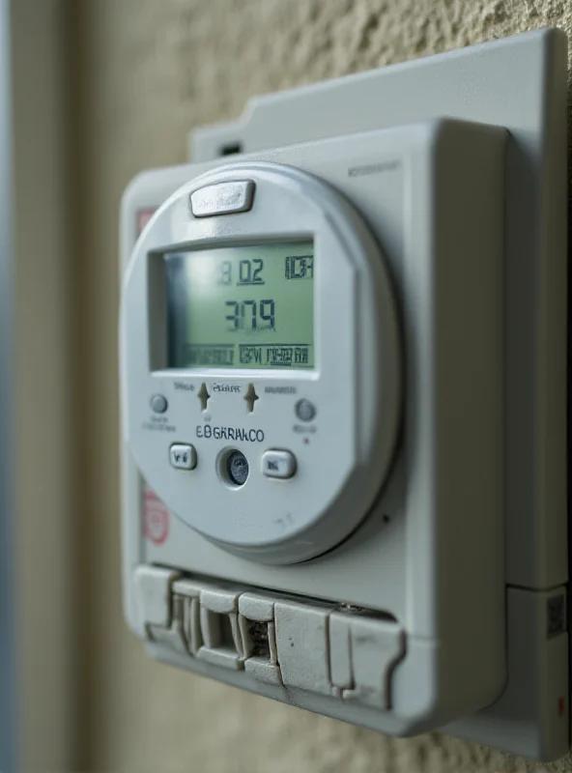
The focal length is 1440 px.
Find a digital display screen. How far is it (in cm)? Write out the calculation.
Pixel: (242, 306)
Opposite edges: (168, 314), (313, 299)
Size in the image = √((313 - 168)² + (314 - 299)²) = 146 px
Real size ≈ 5.6 cm
Distance from the camera = focal length · real size / size in the image = 1440 · 5.6 / 146 = 55.2 cm
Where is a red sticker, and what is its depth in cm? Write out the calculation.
Pixel: (155, 518)
Opposite edges: (150, 489), (159, 544)
Size in the image = √((159 - 150)² + (544 - 489)²) = 56 px
Real size ≈ 2.4 cm
Distance from the camera = focal length · real size / size in the image = 1440 · 2.4 / 56 = 61.7 cm
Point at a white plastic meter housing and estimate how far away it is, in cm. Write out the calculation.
Pixel: (272, 417)
Opposite edges: (255, 162), (281, 562)
Size in the image = √((281 - 255)² + (562 - 162)²) = 401 px
Real size ≈ 14.6 cm
Distance from the camera = focal length · real size / size in the image = 1440 · 14.6 / 401 = 52.4 cm
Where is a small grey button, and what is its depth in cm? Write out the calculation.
Pixel: (222, 198)
Opposite edges: (190, 206), (253, 191)
Size in the image = √((253 - 190)² + (206 - 191)²) = 65 px
Real size ≈ 2.4 cm
Distance from the camera = focal length · real size / size in the image = 1440 · 2.4 / 65 = 53.2 cm
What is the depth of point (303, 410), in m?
0.511
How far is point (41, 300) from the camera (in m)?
0.750
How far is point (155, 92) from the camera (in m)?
0.726
